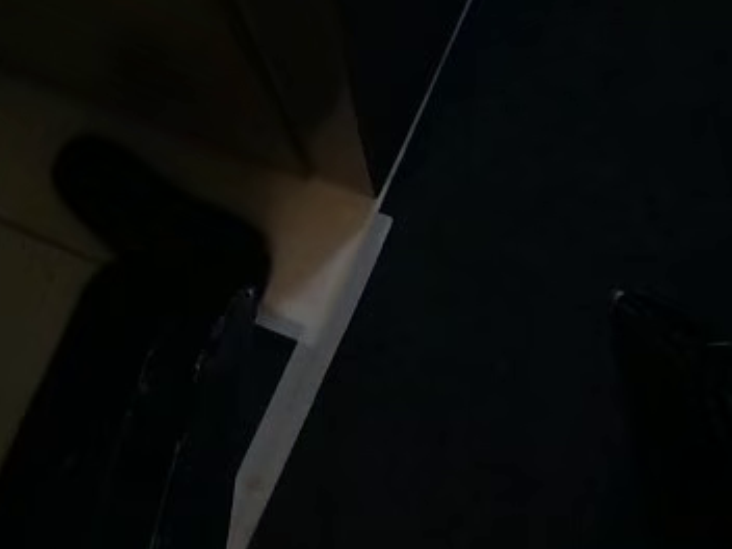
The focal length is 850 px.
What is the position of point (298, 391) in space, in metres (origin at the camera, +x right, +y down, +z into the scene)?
(-0.053, 0.092, 0.680)

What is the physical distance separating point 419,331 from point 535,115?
0.21 m

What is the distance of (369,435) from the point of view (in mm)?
671

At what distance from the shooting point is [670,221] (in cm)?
68.8

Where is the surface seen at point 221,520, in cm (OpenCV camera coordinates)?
(-1.6, 2.7, 9.6)

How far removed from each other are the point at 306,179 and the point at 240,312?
599 millimetres

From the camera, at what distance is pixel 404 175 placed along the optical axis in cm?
70.5

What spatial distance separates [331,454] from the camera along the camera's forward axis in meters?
0.67

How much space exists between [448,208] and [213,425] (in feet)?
2.03

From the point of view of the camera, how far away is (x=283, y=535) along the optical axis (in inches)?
26.09

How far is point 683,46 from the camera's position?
0.72 meters

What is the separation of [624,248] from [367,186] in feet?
0.71

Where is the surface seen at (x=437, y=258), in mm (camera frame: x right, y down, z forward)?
(59, -13, 691)

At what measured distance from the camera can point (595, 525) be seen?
2.128 feet

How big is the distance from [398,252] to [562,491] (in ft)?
0.73

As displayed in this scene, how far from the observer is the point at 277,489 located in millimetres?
668

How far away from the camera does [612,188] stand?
694 millimetres

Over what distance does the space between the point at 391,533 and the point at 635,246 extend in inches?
11.66
